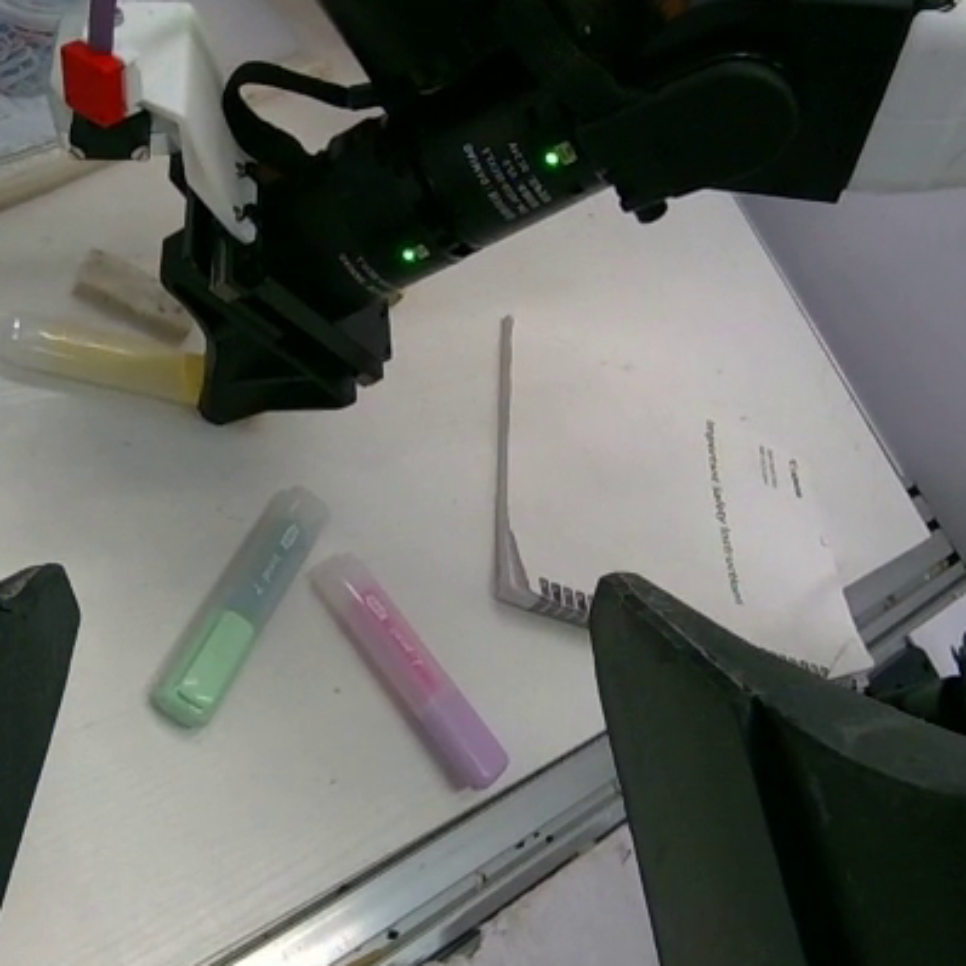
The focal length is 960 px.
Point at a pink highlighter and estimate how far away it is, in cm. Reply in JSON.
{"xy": [411, 673], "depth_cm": 41.4}
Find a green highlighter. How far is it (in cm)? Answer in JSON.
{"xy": [239, 607], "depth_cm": 38.7}
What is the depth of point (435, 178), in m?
0.299
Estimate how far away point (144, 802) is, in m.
0.351
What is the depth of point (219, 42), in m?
0.532
